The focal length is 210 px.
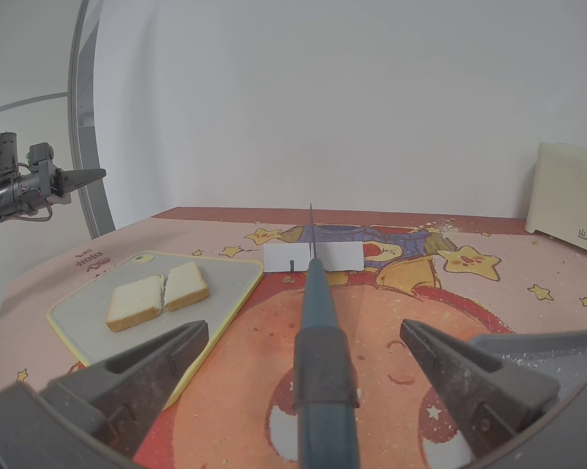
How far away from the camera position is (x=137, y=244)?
1.236ft

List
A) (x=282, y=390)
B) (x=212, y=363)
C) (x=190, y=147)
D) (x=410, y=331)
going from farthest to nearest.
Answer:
(x=190, y=147)
(x=212, y=363)
(x=282, y=390)
(x=410, y=331)

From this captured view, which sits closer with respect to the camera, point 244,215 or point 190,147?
point 244,215

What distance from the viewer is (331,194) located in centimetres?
44.9

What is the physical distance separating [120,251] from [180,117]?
454 mm

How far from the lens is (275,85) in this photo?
403mm

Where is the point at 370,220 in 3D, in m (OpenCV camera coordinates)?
(0.144, -0.026, 0.371)

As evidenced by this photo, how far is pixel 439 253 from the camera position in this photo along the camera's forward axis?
0.755 feet

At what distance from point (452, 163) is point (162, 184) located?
89.3cm

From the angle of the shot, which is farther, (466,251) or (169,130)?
(169,130)

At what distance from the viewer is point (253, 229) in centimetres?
38.7

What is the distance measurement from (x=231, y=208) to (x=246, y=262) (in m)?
0.345

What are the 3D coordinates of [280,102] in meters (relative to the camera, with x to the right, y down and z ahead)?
(-0.032, -0.299, 0.415)

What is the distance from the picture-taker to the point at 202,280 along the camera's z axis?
0.213 meters

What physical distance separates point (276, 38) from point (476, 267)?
0.583 meters

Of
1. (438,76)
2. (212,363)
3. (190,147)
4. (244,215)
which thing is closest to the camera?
(212,363)

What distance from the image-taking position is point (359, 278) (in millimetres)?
211

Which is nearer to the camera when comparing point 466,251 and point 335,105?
point 466,251

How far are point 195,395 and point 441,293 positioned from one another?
0.218 metres

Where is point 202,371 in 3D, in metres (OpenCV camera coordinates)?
(-0.065, 0.096, 0.124)

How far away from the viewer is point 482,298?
143mm

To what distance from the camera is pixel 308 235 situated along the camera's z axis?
0.338m

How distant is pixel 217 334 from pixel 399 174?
403mm
